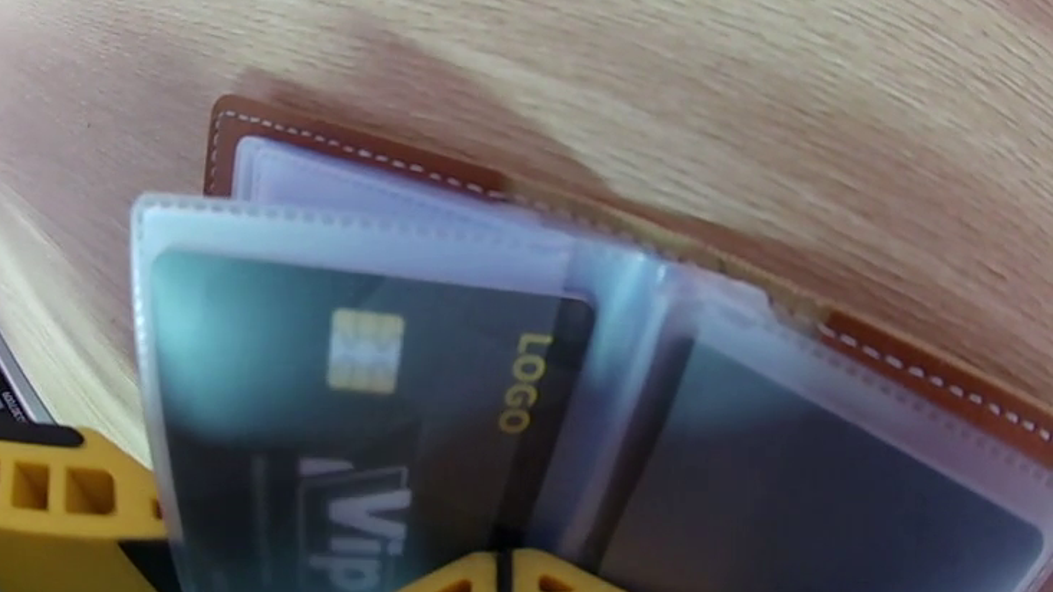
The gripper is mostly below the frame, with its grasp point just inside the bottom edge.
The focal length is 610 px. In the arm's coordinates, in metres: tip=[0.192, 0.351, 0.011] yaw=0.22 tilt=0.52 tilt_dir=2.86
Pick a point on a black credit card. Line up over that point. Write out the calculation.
Black credit card: pixel (364, 423)
Where the gripper would land: (535, 554)
Gap right in the picture ≈ -0.014 m
Gap up in the picture ≈ 0.034 m
Picture right, in the arm's axes = (cos(yaw), sin(yaw)) = (cos(0.22), sin(0.22)) = (0.976, 0.218)
Picture up, in the arm's axes = (-sin(yaw), cos(yaw)) = (-0.218, 0.976)
Move = gap right × picture right + gap up × picture up = -0.014 × (0.976, 0.218) + 0.034 × (-0.218, 0.976) = (-0.021, 0.030) m
Goal = tip + move = (0.192, 0.351) + (-0.021, 0.030) = (0.171, 0.381) m
Distance to move = √((-0.021)² + 0.030²) = 0.037 m
Already lined up (within 0.02 m)? 0.037 ≥ 0.02, so no
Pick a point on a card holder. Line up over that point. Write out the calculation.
Card holder: pixel (779, 457)
Where the gripper would land: (535, 554)
Gap right in the picture ≈ 0.036 m
Gap up in the picture ≈ 0.032 m
Picture right, in the arm's axes = (cos(yaw), sin(yaw)) = (cos(0.22), sin(0.22)) = (0.976, 0.218)
Picture up, in the arm's axes = (-sin(yaw), cos(yaw)) = (-0.218, 0.976)
Move = gap right × picture right + gap up × picture up = 0.036 × (0.976, 0.218) + 0.032 × (-0.218, 0.976) = (0.028, 0.039) m
Goal = tip + move = (0.192, 0.351) + (0.028, 0.039) = (0.220, 0.390) m
Distance to move = √(0.028² + 0.039²) = 0.048 m
Already lined up (within 0.02 m)? 0.048 ≥ 0.02, so no
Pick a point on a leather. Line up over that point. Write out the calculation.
Leather: pixel (312, 122)
Where the gripper would land: (535, 554)
Gap right in the picture ≈ -0.039 m
Gap up in the picture ≈ 0.071 m
Picture right, in the arm's axes = (cos(yaw), sin(yaw)) = (cos(0.22), sin(0.22)) = (0.976, 0.218)
Picture up, in the arm's axes = (-sin(yaw), cos(yaw)) = (-0.218, 0.976)
Move = gap right × picture right + gap up × picture up = -0.039 × (0.976, 0.218) + 0.071 × (-0.218, 0.976) = (-0.054, 0.061) m
Goal = tip + move = (0.192, 0.351) + (-0.054, 0.061) = (0.138, 0.412) m
Distance to move = √((-0.054)² + 0.061²) = 0.081 m
Already lined up (within 0.02 m)? 0.081 ≥ 0.02, so no
